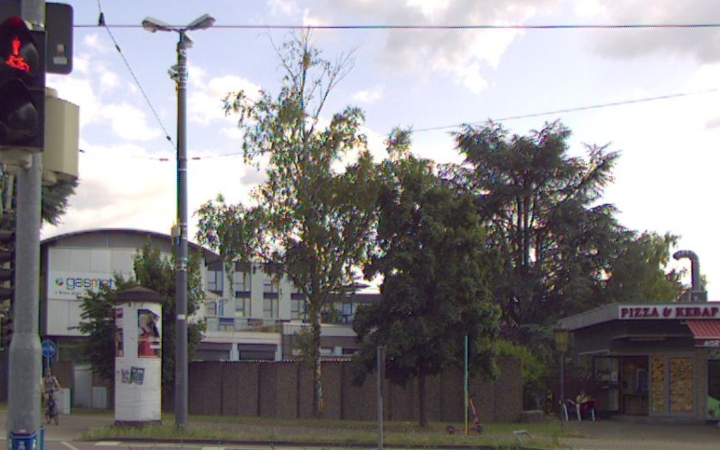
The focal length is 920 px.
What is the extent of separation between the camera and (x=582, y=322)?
38.2 metres

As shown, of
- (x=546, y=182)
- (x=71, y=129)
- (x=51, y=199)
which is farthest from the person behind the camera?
(x=546, y=182)

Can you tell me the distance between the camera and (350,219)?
32.8 meters

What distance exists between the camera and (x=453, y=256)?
3169 centimetres

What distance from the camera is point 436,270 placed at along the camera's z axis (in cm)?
2969

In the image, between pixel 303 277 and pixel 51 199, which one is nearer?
pixel 303 277

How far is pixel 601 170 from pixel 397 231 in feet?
120

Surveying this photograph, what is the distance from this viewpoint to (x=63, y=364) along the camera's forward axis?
4604 cm

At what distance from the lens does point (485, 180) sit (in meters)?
60.1

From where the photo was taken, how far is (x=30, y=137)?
423 centimetres

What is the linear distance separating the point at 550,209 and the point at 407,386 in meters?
25.6

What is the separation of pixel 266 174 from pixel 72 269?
756 inches

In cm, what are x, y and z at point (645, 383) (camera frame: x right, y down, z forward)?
(1011, 550, 3377)

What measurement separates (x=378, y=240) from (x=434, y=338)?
3868 millimetres

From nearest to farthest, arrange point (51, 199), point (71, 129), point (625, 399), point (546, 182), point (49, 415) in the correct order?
point (71, 129)
point (49, 415)
point (625, 399)
point (51, 199)
point (546, 182)

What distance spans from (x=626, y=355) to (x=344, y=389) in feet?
35.2

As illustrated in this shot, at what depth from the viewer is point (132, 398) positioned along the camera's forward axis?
27.1 m

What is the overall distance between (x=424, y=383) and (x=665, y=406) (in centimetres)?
842

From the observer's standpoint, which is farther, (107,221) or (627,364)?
(107,221)

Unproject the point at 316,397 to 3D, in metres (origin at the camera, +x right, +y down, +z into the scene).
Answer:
(-1.65, 6.15, 33.87)

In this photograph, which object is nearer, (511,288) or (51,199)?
(51,199)

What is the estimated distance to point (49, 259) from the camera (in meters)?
48.9

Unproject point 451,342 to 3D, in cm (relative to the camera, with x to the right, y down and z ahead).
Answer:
(285, 359, 2947)
